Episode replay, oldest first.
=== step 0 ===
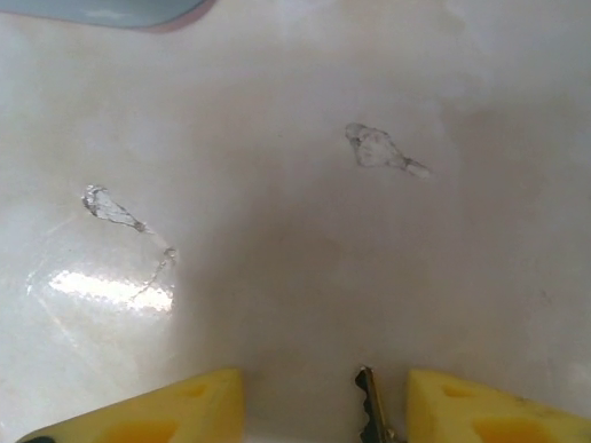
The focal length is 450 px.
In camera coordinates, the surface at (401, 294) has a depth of 8.7 centimeters.
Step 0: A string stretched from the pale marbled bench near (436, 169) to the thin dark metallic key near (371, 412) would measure 5.2 centimeters.
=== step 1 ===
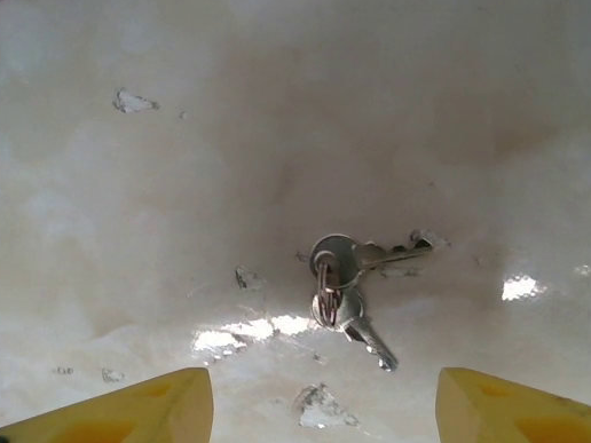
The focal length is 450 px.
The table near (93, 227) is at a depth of 12.7 centimeters.
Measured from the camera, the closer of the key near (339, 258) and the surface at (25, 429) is the surface at (25, 429).
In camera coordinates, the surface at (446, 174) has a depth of 10.4 centimeters.
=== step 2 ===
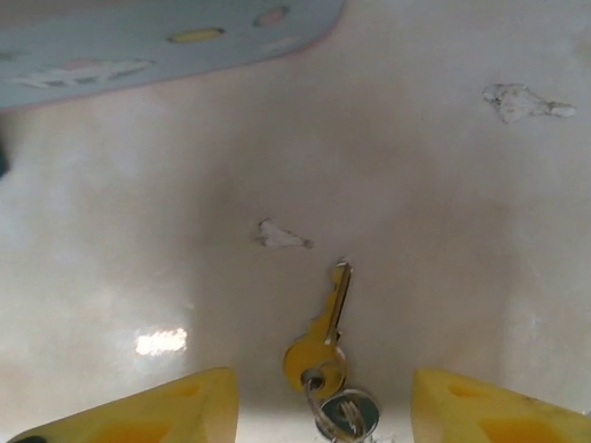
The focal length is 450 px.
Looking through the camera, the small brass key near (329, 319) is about 9.4 centimeters away.
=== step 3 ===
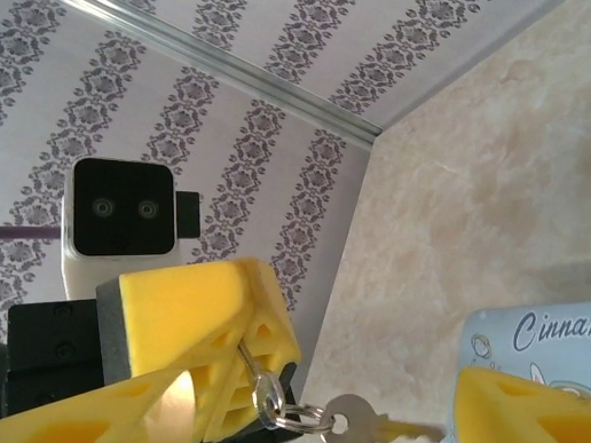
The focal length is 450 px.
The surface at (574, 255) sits 32.5 centimeters from the camera.
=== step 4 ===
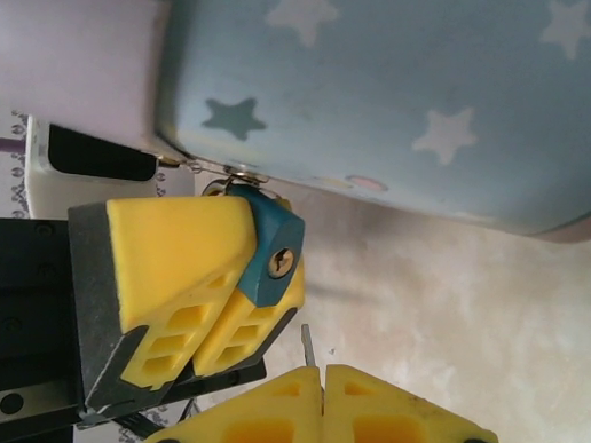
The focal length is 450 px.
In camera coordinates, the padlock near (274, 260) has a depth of 11.2 centimeters.
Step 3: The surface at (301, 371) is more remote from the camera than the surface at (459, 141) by 21.7 centimeters.
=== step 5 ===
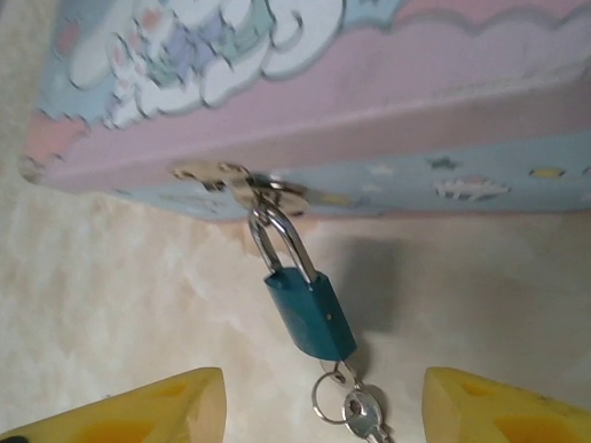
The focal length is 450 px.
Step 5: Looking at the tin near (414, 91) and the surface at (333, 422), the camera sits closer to the tin near (414, 91).
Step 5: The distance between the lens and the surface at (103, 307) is 24.4 centimeters.
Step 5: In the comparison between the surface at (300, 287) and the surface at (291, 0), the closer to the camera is the surface at (291, 0).
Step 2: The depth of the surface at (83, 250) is 9.7 centimeters.
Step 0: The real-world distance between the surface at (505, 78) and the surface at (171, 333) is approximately 8.0 centimeters.
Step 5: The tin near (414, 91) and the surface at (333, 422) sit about 11.5 centimeters from each other.
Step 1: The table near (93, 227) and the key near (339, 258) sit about 6.9 centimeters from each other.
